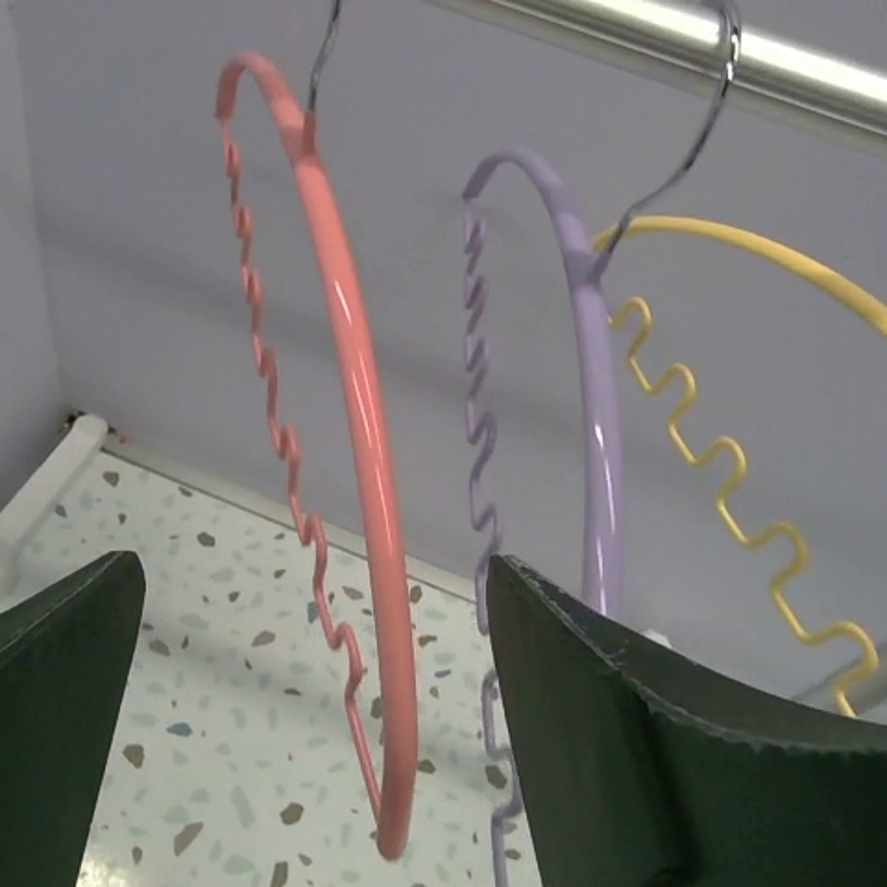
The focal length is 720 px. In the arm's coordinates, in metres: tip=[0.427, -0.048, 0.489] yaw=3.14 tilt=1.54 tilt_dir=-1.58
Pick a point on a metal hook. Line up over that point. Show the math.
Metal hook: at (730, 32)
Where the gripper would land: below the image
Offset right in the image ≈ 0.095 m
Offset up in the image ≈ 0.126 m
Image right, in the arm's axes = (cos(yaw), sin(yaw)) = (cos(3.14), sin(3.14)) = (-1.000, 0.002)
Image up, in the arm's axes = (-sin(yaw), cos(yaw)) = (-0.002, -1.000)
Move = offset right × image right + offset up × image up = 0.095 × (-1.000, 0.002) + 0.126 × (-0.002, -1.000) = (-0.095, -0.126) m
New position = tip + move = (0.427, -0.048) + (-0.095, -0.126) = (0.332, -0.174) m
Distance to move = √((-0.095)² + (-0.126)²) = 0.158 m
Lined up before moving (within 0.02 m)? 0.158 ≥ 0.02, so no
